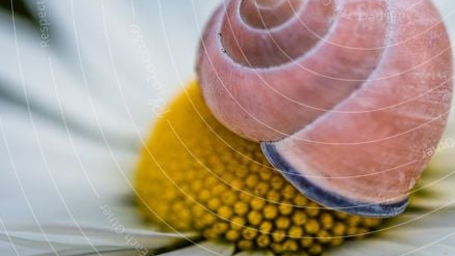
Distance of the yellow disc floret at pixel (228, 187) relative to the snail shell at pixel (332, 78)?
About 0.012 m, straight-line.
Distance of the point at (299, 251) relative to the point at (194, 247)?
About 0.007 m, straight-line.
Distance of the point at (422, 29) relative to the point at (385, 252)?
About 0.015 m, straight-line.
